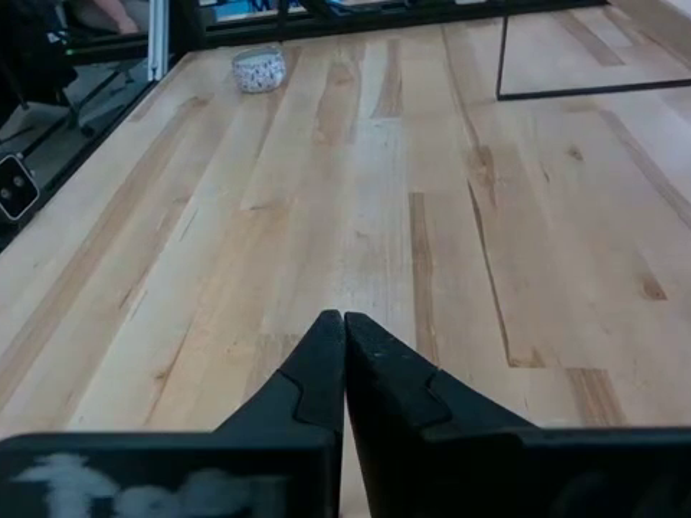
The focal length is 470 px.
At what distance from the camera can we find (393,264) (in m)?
0.300

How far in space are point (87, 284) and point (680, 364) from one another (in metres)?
0.348

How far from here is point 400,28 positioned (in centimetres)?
66.5

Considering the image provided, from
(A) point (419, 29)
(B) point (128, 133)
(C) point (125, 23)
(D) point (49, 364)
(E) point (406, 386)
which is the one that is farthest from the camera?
(C) point (125, 23)

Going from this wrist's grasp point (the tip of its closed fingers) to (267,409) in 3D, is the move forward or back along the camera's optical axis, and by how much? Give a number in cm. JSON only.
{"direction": "back", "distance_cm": 4.7}

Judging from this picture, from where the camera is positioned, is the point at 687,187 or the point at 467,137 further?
the point at 467,137

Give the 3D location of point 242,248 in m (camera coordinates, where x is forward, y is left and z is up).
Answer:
(0.328, 0.073, 0.008)

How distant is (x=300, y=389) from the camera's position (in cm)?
6.8

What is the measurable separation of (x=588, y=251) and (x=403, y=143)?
182 mm

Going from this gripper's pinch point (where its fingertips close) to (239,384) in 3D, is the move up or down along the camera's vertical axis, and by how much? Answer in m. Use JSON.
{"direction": "down", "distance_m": 0.048}

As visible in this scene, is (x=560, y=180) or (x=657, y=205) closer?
(x=657, y=205)

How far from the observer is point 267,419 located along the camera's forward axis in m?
0.060

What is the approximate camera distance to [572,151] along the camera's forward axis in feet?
1.239

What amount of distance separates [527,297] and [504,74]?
32.2 centimetres

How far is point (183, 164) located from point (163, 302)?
18.3 centimetres

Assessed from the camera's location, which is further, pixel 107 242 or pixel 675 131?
pixel 675 131

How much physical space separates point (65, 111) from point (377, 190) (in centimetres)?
328.1

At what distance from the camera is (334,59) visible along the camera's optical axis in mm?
595

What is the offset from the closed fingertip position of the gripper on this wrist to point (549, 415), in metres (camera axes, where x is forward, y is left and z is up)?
(0.107, -0.089, -0.052)

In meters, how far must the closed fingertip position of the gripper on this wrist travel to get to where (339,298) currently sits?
0.173

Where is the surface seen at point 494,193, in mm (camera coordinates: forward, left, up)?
(347, -106, 47)

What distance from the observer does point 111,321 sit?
0.285 m

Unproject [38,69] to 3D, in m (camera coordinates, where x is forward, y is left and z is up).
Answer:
(2.955, 2.065, 1.274)

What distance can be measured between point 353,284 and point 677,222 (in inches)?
8.07

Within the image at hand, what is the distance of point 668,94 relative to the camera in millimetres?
431

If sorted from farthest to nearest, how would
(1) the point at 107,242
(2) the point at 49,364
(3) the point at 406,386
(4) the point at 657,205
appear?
1. (1) the point at 107,242
2. (4) the point at 657,205
3. (2) the point at 49,364
4. (3) the point at 406,386

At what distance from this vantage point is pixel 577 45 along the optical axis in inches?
21.24
